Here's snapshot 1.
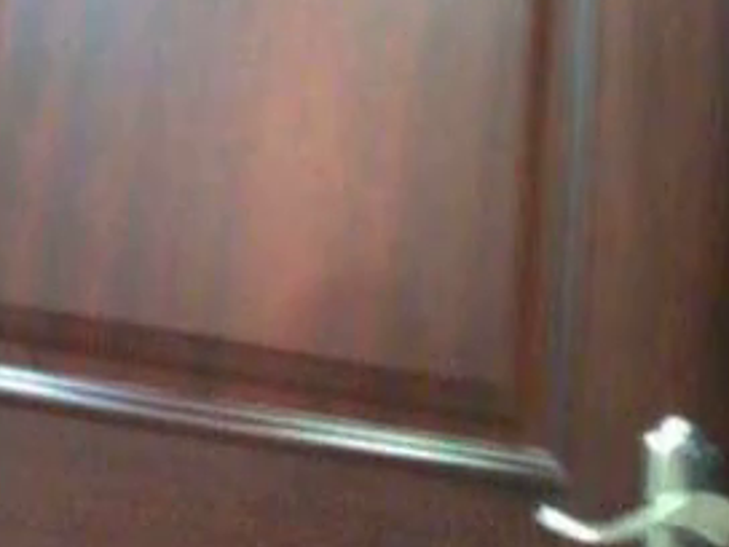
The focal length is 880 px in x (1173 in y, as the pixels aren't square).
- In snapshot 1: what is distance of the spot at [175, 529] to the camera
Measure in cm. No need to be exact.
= 52
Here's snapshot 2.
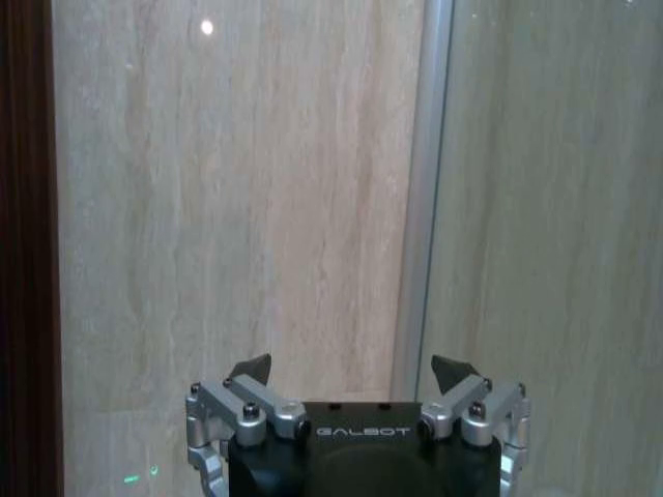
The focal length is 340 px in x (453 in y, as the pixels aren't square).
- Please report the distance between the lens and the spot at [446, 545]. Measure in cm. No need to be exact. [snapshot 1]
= 55
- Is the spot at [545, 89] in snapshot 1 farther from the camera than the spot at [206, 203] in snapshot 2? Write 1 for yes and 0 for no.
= 1
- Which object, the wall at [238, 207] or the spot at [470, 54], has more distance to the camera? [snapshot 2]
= spot at [470, 54]
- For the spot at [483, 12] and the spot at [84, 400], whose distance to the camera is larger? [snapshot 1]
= spot at [483, 12]
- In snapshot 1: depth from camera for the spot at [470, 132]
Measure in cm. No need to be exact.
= 59
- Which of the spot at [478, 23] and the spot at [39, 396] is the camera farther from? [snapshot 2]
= spot at [478, 23]
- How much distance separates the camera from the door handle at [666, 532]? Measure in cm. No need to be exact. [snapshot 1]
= 56
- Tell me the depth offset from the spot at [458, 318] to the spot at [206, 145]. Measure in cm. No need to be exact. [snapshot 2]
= -16
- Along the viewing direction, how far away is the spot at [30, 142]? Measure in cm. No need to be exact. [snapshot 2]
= 39
